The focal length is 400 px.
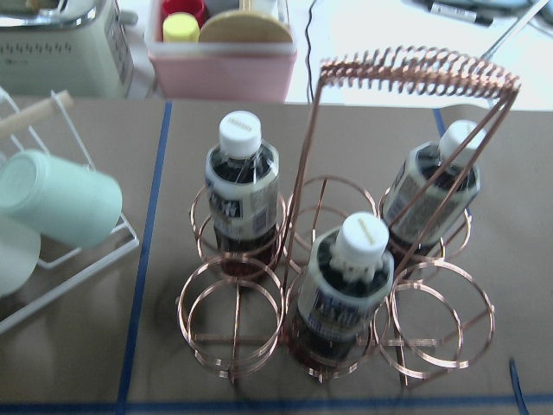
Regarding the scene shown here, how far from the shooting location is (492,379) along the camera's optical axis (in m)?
0.42

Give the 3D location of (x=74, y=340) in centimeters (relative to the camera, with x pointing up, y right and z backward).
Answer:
(-13.5, -20.9, -41.5)

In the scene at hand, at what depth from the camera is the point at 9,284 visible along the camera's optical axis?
0.35m

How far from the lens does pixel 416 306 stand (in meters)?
0.46

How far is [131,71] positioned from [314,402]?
617mm

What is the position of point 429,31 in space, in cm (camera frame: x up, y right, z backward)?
(38.8, 33.1, -87.3)

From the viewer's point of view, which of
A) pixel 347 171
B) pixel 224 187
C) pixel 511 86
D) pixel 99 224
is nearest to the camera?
pixel 511 86

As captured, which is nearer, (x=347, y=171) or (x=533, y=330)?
(x=533, y=330)

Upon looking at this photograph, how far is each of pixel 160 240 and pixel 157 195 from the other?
64 mm

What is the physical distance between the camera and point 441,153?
0.31 meters

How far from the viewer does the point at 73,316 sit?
427mm

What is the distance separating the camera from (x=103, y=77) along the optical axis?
621mm

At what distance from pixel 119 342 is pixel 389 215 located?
0.30 metres

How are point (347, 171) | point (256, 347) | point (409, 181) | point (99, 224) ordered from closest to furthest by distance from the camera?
point (409, 181), point (99, 224), point (256, 347), point (347, 171)

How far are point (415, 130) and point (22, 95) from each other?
1.973 feet

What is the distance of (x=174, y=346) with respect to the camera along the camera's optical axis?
0.42 metres

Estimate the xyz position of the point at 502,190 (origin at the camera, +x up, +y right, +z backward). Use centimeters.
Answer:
(2.6, 30.5, -54.4)

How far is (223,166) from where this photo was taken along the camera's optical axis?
306 mm

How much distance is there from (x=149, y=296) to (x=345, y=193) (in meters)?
0.27

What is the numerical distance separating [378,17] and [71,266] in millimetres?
796

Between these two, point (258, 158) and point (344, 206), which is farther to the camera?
point (344, 206)

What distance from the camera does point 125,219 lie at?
0.48 metres

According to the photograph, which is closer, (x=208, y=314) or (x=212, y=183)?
(x=212, y=183)
